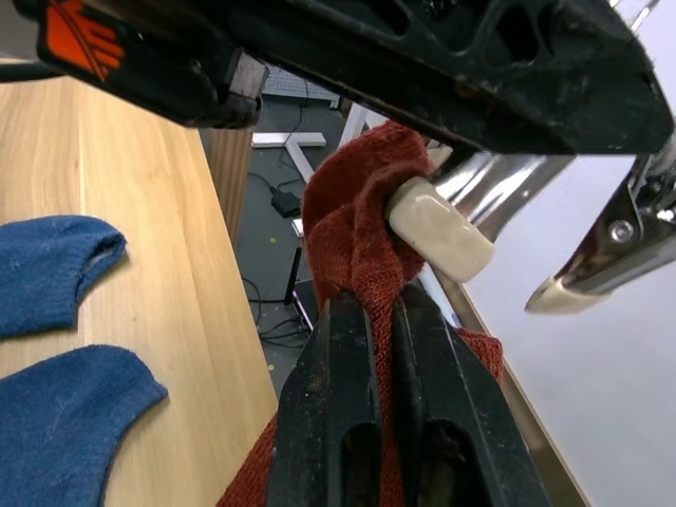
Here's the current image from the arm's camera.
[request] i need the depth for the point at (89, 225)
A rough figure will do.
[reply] About 30 centimeters from the camera.
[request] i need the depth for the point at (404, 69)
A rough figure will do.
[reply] About 6 centimeters from the camera.
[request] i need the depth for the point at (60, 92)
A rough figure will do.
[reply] About 41 centimeters from the camera.
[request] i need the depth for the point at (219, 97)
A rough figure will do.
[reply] About 7 centimeters from the camera.
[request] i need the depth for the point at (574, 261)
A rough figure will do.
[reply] About 9 centimeters from the camera.
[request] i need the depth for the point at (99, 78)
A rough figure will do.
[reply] About 6 centimeters from the camera.
